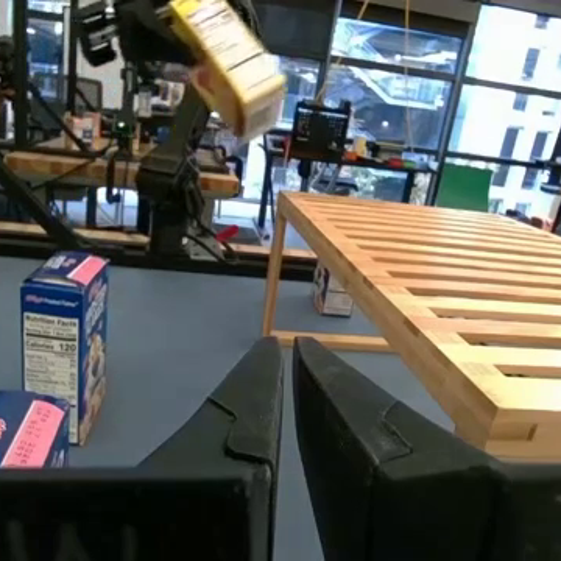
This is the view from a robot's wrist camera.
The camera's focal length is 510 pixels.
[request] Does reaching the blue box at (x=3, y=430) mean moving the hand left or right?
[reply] My answer: left.
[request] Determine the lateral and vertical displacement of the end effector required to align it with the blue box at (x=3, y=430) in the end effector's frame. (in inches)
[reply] The gripper should go 3.8in left and 2.3in down.
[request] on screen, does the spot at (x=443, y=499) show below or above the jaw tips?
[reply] The spot at (x=443, y=499) appears below the jaw tips in the image.
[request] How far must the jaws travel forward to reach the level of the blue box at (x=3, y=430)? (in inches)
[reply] 2.1in forward.
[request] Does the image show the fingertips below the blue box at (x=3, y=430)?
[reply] No.
